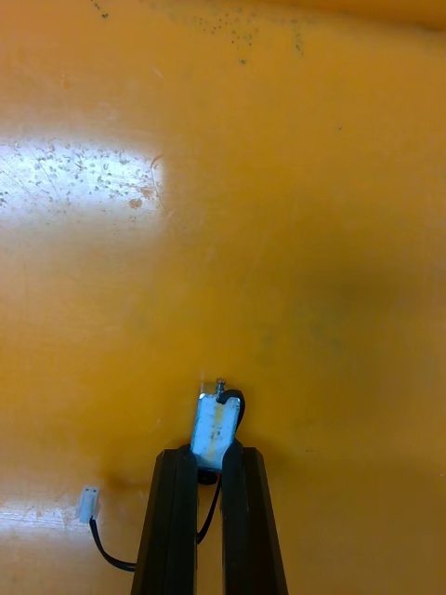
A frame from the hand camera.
| the white connector maximum length | 1.0 centimeters |
